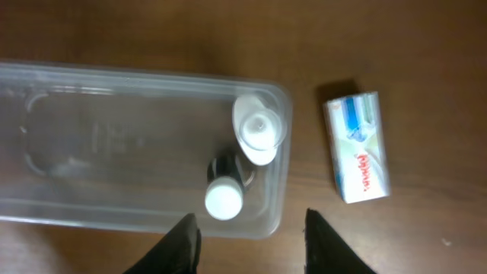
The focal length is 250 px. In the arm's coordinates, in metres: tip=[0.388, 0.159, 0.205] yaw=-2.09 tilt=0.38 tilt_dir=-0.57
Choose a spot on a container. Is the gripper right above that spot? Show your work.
Container: pixel (114, 135)
Where the gripper would land: (239, 156)
Offset right in the image: about -0.155 m
Offset up in the image: about 0.025 m
Image right, in the arm's axes = (cos(yaw), sin(yaw)) = (cos(-2.09), sin(-2.09)) = (-0.496, -0.868)
Image up, in the arm's axes = (-sin(yaw), cos(yaw)) = (0.868, -0.496)
Move = offset right * image right + offset up * image up = -0.155 * (-0.496, -0.868) + 0.025 * (0.868, -0.496) = (0.099, 0.122) m
Target = tip + move = (0.388, 0.159) + (0.099, 0.122) = (0.487, 0.281) m
Length of the move = sqrt(0.099^2 + 0.122^2) = 0.157 m
Lined up (within 0.02 m)? 0.157 >= 0.02, so no
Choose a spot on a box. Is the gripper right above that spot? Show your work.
Box: pixel (352, 111)
Where the gripper would land: (239, 156)
Offset right in the image: about 0.129 m
Offset up in the image: about 0.054 m
Image right, in the arm's axes = (cos(yaw), sin(yaw)) = (cos(-2.09), sin(-2.09)) = (-0.496, -0.868)
Image up, in the arm's axes = (-sin(yaw), cos(yaw)) = (0.868, -0.496)
Move = offset right * image right + offset up * image up = 0.129 * (-0.496, -0.868) + 0.054 * (0.868, -0.496) = (-0.017, -0.139) m
Target = tip + move = (0.388, 0.159) + (-0.017, -0.139) = (0.371, 0.020) m
Length of the move = sqrt((-0.017)^2 + (-0.139)^2) = 0.140 m
Lined up (within 0.02 m)? 0.140 >= 0.02, so no
